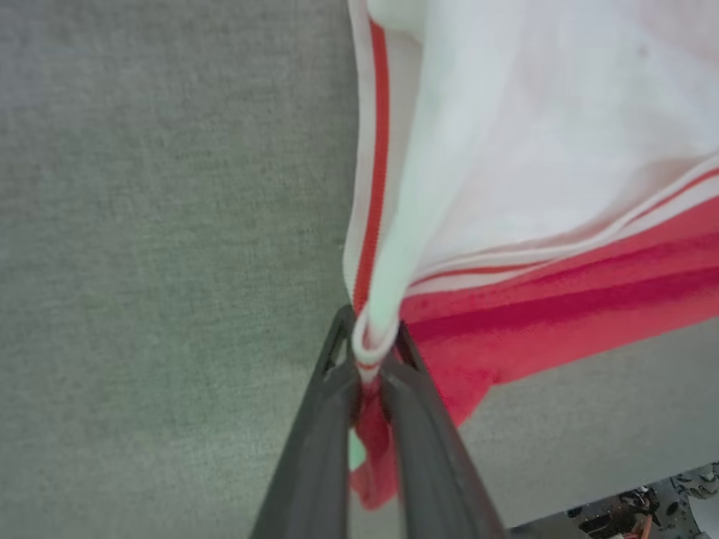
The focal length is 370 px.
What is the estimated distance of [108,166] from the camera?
0.117m

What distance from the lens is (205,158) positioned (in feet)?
0.388

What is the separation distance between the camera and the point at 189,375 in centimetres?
13.8

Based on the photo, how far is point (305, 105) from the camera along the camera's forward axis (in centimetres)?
11.7

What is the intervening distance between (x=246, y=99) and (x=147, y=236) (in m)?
0.055

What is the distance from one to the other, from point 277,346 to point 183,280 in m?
0.040

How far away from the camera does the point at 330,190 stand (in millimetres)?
124

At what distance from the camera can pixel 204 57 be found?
112 mm

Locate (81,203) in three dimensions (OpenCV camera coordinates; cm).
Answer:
(-9.0, -2.1, 12.0)

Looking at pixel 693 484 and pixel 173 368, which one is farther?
pixel 693 484

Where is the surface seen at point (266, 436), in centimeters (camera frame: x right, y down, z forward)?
(-3.7, 6.6, 14.9)

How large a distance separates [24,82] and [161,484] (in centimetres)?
15.3

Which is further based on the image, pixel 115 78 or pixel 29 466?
pixel 29 466

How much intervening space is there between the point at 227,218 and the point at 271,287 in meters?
0.028

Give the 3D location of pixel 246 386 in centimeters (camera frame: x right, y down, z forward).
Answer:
(-4.2, 4.4, 14.1)

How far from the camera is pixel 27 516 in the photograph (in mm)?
151

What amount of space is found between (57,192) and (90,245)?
19 mm

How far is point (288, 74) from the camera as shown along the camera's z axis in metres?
0.114

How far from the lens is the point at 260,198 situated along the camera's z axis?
4.82 inches

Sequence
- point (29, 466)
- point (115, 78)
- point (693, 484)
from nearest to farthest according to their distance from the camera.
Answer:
point (115, 78), point (29, 466), point (693, 484)

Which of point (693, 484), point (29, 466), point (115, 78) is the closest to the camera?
point (115, 78)

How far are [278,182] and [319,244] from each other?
25 mm

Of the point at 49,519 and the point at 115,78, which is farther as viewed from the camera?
the point at 49,519
